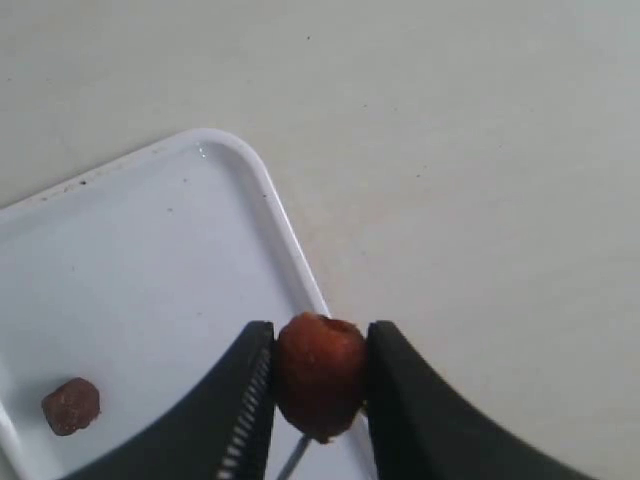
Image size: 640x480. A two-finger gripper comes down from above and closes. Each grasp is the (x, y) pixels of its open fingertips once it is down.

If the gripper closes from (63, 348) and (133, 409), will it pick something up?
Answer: No

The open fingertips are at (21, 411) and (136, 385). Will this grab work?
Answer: Yes

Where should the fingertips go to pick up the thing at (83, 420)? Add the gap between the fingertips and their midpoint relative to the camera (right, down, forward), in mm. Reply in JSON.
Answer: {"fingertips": [[43, 369], [113, 429]], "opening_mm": 48, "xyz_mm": [-126, 94, 263]}

